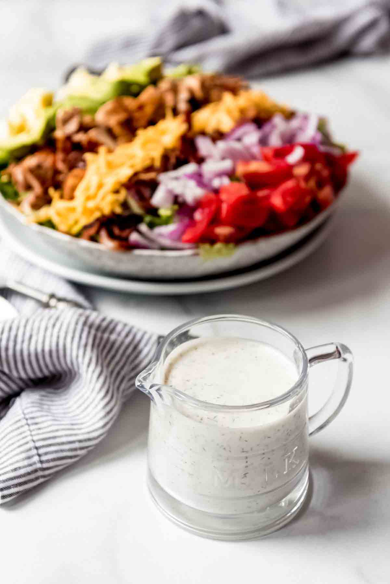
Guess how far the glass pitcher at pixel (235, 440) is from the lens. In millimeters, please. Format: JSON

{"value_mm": 551}

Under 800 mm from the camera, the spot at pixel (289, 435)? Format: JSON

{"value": true}

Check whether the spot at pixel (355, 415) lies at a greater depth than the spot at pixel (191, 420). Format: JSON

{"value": true}

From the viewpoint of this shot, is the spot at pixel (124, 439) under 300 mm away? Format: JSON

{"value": false}

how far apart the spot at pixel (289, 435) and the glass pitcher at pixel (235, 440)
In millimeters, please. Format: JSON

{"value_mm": 29}

